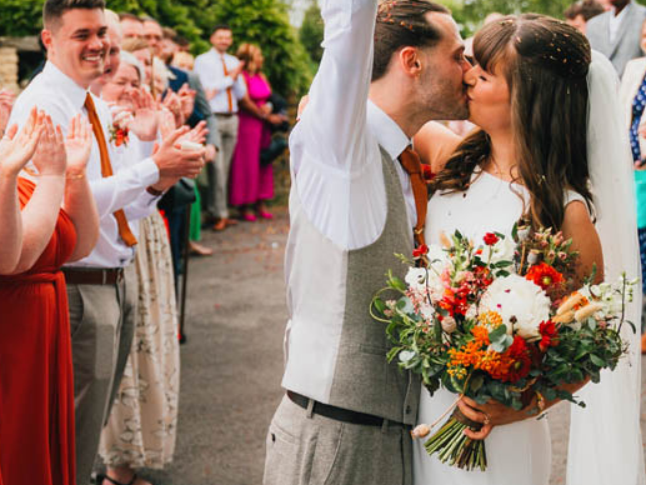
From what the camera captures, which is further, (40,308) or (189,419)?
(189,419)

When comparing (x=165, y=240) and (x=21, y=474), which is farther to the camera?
(x=165, y=240)

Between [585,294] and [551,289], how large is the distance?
8cm

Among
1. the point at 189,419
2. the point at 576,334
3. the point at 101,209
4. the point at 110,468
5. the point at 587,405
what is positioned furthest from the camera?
the point at 189,419

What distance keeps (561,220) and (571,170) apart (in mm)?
153

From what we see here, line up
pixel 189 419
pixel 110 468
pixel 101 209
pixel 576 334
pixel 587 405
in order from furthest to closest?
pixel 189 419 → pixel 110 468 → pixel 101 209 → pixel 587 405 → pixel 576 334

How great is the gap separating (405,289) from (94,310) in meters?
2.14

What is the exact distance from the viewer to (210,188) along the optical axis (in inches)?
550

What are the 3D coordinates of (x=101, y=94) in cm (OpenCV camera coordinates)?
(-111, -75, 545)

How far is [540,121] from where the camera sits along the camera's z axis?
3022 millimetres

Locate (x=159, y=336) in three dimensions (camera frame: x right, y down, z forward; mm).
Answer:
(-861, 493, 5766)

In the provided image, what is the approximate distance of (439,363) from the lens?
2552mm

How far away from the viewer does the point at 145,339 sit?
5659 mm

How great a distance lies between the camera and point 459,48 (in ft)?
9.32

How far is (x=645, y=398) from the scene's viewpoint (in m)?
7.19

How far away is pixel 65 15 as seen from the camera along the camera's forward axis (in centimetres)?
461

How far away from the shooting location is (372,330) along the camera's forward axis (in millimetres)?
2688

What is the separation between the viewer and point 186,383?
7.67 meters

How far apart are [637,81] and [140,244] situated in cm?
424

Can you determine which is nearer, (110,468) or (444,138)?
(444,138)

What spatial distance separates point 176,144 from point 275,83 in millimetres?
12463

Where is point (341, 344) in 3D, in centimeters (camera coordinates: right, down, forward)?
(4, 25, 268)

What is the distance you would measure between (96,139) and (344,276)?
7.50ft
